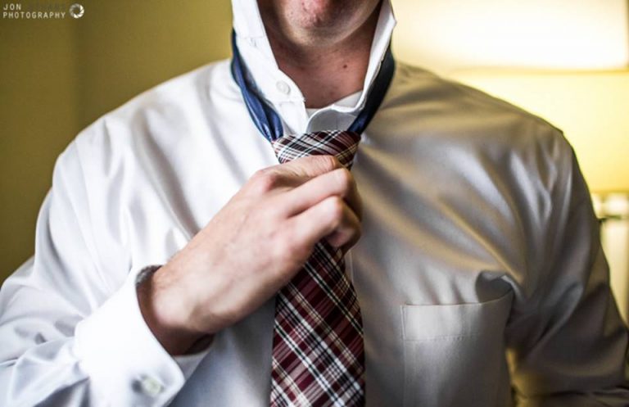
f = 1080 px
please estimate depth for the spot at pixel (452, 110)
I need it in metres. 0.797 metres
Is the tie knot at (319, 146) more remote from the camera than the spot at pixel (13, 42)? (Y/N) N
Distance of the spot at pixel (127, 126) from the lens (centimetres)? 75.1 centimetres
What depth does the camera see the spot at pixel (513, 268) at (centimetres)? 74.1 centimetres
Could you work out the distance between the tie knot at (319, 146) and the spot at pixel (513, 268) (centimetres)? 17.3 centimetres
